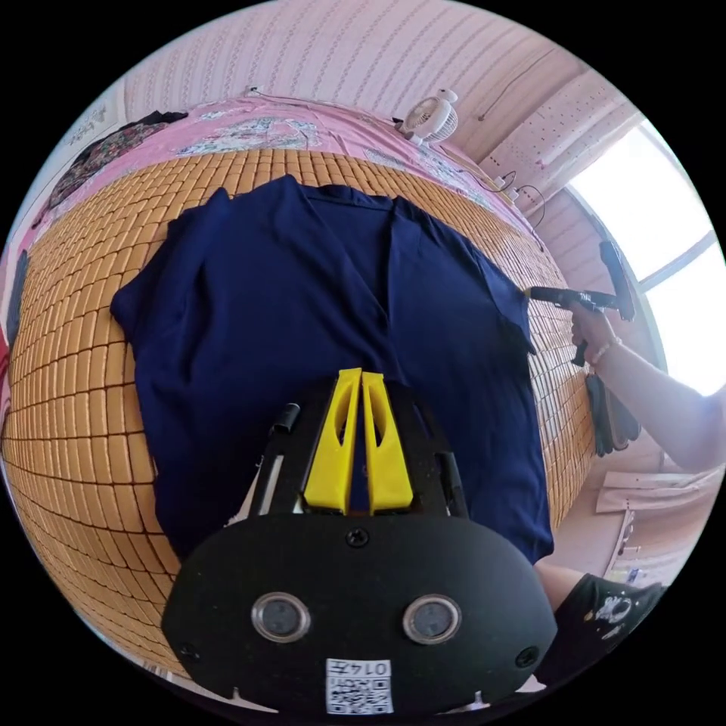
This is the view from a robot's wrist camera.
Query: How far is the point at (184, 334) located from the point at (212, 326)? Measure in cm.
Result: 3.3 cm
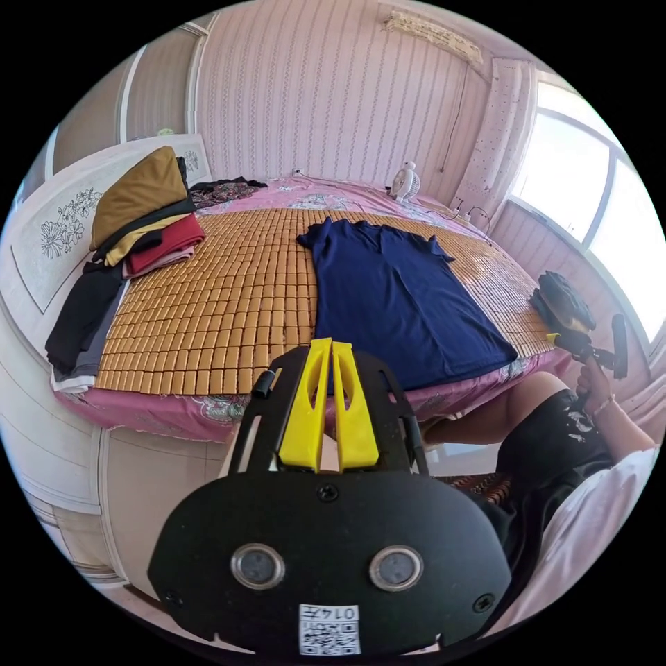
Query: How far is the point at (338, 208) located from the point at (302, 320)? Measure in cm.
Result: 100.3 cm
